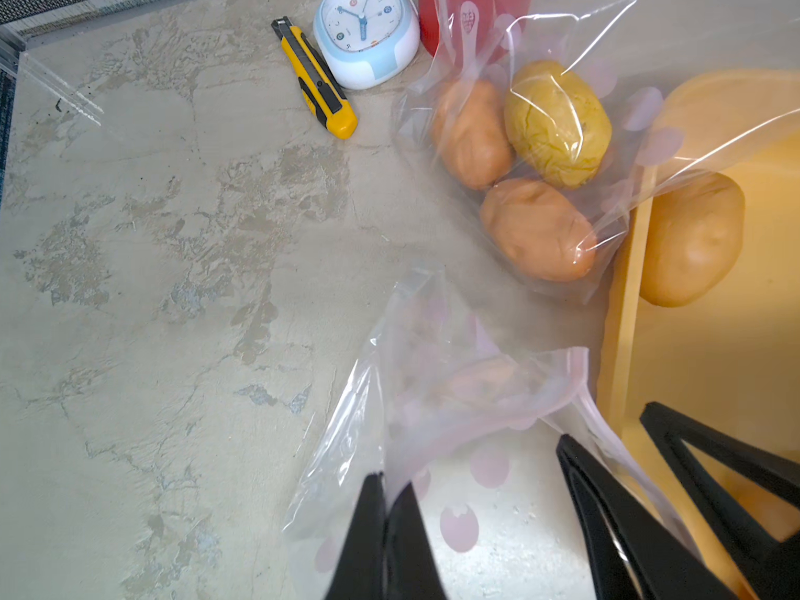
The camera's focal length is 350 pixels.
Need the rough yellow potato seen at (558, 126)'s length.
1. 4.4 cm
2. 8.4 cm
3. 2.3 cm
2. 8.4 cm
